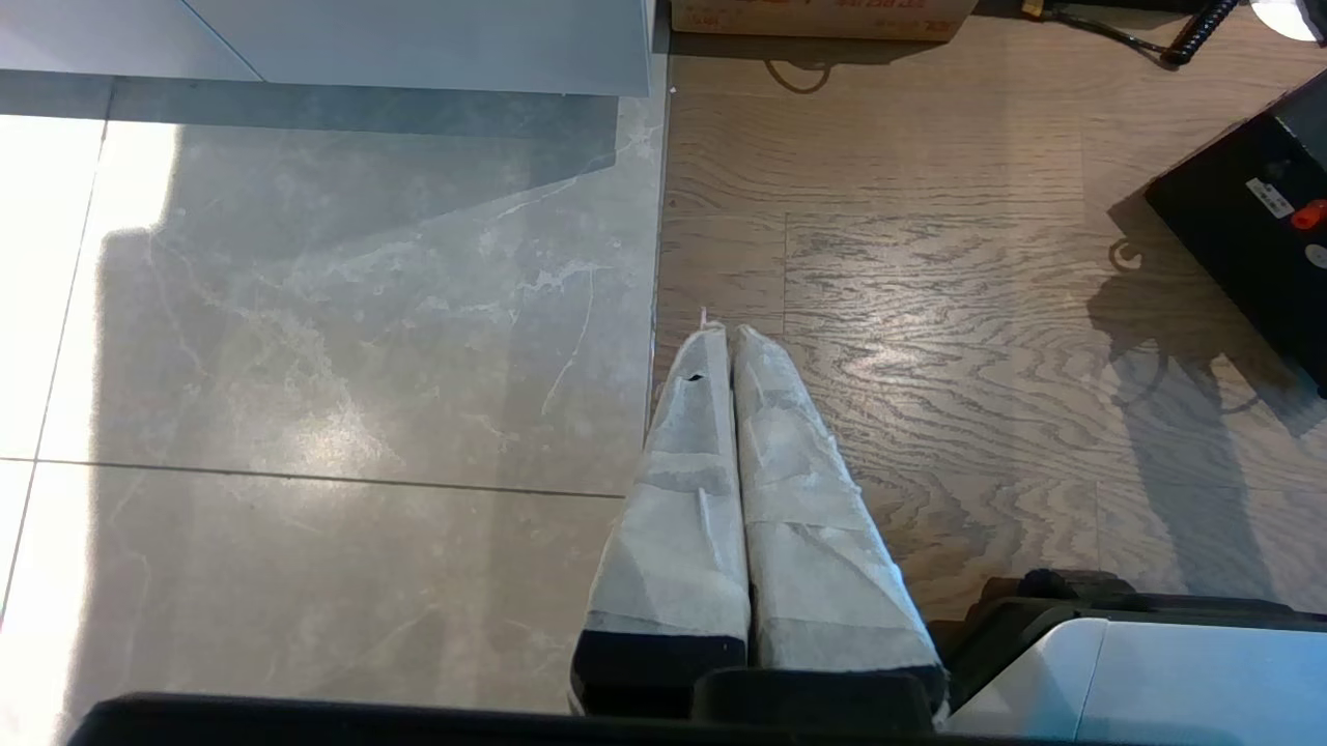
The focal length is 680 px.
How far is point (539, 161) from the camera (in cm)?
71.3
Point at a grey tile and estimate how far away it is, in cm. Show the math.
Location: (366, 291)
Edge pixels: (81, 261), (651, 297)
Size in pixels = √((651 - 81)² + (297 - 261)²) = 571 px
True size ≈ 60.4 cm
Depth = focal length · true size / size in pixels = 680 · 60.4 / 571 = 71.9 cm
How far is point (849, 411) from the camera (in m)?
0.664
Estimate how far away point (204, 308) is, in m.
0.687
